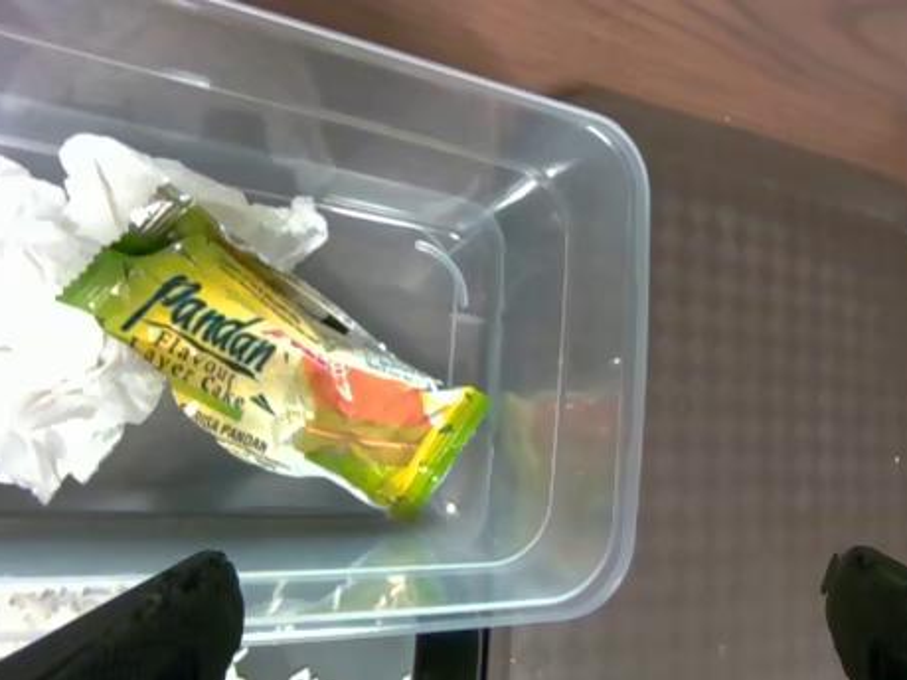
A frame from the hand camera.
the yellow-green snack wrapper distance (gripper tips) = 0.138 meters
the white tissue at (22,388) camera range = 0.178 meters
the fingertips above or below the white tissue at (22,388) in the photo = Below
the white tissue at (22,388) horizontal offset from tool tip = Left by 0.141 meters
